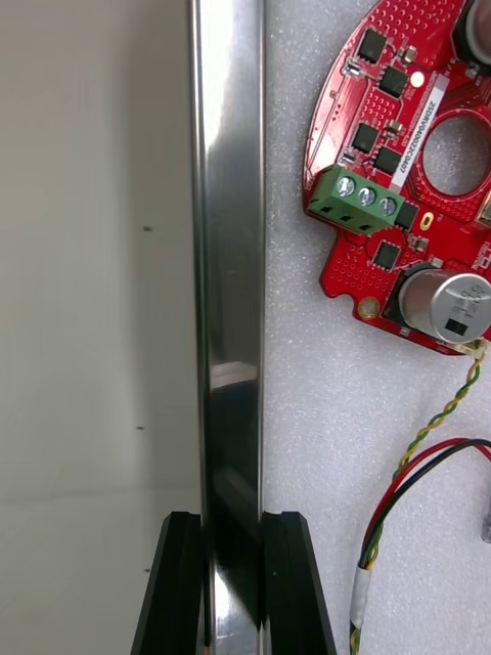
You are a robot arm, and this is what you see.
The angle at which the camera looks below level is 73°.
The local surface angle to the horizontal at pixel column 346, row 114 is 3°.
